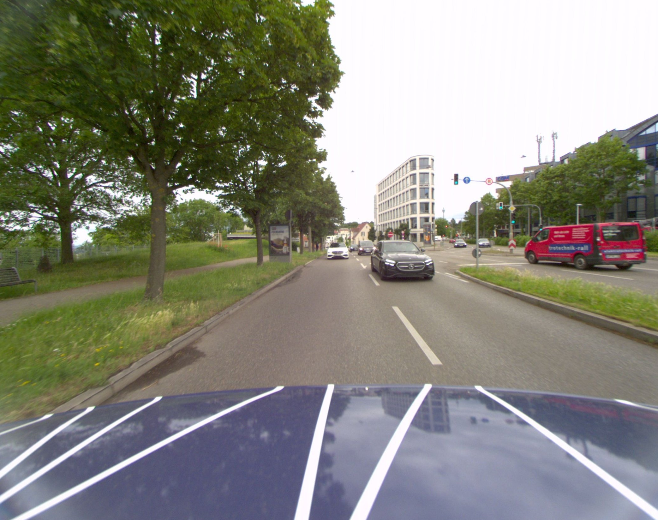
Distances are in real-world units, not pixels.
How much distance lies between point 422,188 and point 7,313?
6724cm

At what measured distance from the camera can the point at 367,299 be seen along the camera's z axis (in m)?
8.86

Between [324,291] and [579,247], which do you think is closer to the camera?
[324,291]

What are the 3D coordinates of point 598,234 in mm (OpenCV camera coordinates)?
(10532, -999, 11071)

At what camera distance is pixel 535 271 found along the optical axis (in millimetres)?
14068

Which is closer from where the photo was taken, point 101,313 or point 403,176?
point 101,313

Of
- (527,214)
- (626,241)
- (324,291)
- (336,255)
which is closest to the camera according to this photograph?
(324,291)

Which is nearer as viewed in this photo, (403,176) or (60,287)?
(60,287)

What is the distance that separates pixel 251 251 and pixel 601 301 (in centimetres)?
2748

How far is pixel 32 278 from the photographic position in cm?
1111

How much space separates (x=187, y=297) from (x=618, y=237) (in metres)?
14.7

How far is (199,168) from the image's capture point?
6468mm

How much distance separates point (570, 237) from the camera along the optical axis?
12412mm

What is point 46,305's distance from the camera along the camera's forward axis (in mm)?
7607

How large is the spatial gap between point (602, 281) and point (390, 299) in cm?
847

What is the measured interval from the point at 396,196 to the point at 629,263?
233ft

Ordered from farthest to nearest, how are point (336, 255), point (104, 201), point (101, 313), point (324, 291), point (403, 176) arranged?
point (403, 176)
point (336, 255)
point (104, 201)
point (324, 291)
point (101, 313)

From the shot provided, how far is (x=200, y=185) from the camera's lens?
6771 mm

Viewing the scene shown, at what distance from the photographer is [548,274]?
13.0 metres

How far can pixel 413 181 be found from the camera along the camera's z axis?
70210 millimetres

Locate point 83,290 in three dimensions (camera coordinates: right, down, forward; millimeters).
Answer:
(-8244, 991, 9846)

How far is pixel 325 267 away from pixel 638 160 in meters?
41.1

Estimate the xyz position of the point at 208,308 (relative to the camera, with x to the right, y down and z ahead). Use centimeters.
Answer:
(-271, 109, 662)
